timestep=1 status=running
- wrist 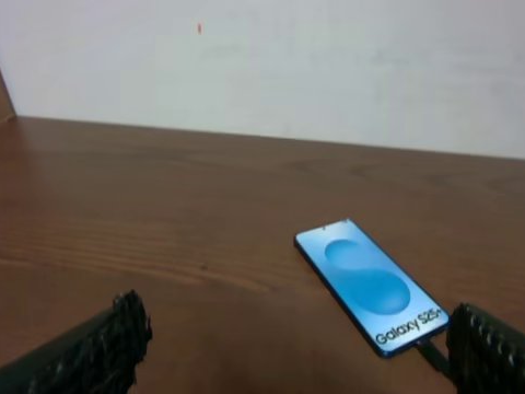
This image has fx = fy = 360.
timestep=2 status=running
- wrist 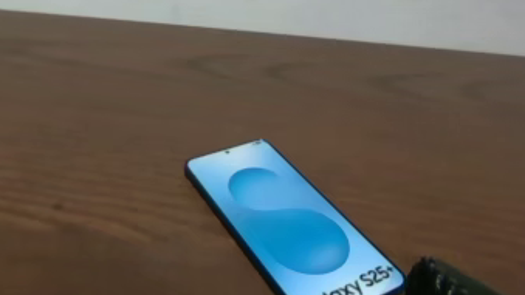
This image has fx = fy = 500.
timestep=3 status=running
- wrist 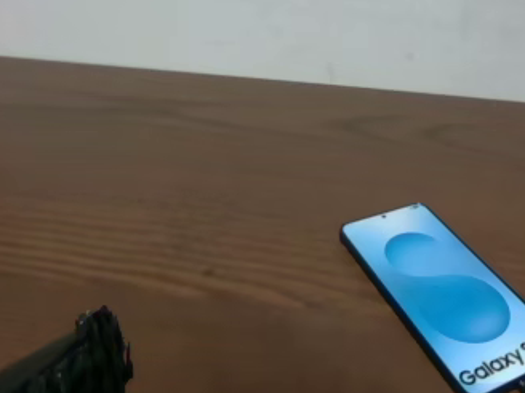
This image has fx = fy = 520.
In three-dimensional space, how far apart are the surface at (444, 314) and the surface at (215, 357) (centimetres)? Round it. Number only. 14
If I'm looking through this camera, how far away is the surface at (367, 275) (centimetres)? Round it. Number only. 34
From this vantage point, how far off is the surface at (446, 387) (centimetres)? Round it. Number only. 27
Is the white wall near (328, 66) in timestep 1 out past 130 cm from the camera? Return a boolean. false
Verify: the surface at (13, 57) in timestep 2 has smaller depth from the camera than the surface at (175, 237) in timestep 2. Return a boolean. false
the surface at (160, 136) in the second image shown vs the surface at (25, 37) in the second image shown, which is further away surface at (25, 37) in the second image shown
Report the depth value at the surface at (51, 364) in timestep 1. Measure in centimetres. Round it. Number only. 7
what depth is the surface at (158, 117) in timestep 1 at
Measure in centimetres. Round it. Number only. 64
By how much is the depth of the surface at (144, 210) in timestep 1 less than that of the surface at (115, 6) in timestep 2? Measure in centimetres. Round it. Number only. 15
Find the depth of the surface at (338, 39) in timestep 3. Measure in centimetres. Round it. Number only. 58
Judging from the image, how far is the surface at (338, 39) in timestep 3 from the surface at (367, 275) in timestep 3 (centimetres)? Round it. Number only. 33
